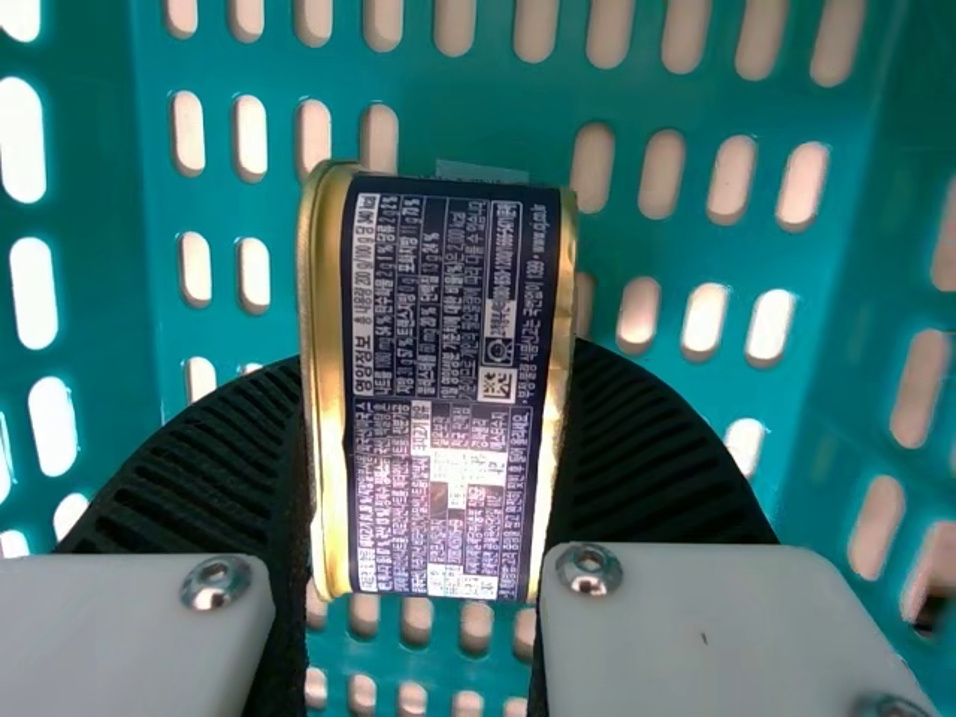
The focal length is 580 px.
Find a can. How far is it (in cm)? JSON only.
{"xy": [436, 283], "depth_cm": 10.9}
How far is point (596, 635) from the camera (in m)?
0.060
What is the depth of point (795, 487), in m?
0.166
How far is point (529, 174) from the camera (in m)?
0.155
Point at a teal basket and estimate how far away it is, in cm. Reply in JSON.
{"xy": [755, 153], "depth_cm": 14.9}
